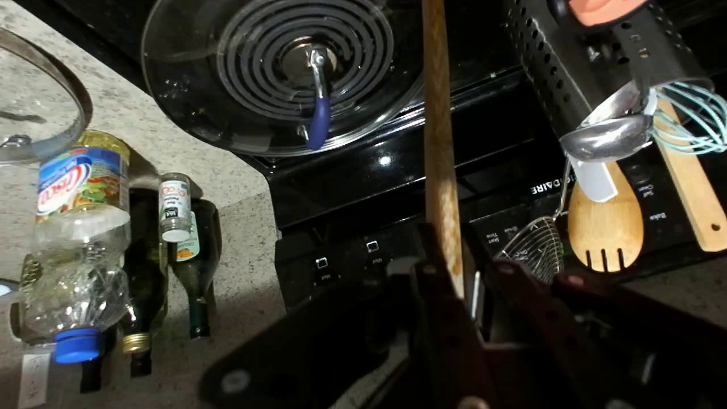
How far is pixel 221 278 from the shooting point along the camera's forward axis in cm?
75.0

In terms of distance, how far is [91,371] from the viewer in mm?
735

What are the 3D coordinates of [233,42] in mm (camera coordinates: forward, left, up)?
(398, 128, 156)

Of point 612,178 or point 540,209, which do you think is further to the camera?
point 540,209

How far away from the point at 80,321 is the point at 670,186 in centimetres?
65.9

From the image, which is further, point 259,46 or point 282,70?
point 282,70

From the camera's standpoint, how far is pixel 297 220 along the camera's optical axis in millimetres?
608

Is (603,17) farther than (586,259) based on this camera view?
No

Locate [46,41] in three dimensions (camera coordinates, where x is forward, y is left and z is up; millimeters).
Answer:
(412, 316, 162)

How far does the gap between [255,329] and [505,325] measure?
2.126 ft

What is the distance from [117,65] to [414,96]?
33.2 cm

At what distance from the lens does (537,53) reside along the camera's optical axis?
0.389m

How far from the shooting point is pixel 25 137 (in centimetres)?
46.6

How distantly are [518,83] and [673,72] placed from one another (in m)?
0.240

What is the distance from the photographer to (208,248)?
0.736 m

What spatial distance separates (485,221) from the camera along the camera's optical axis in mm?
505

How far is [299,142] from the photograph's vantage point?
559mm

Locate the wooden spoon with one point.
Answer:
(439, 119)
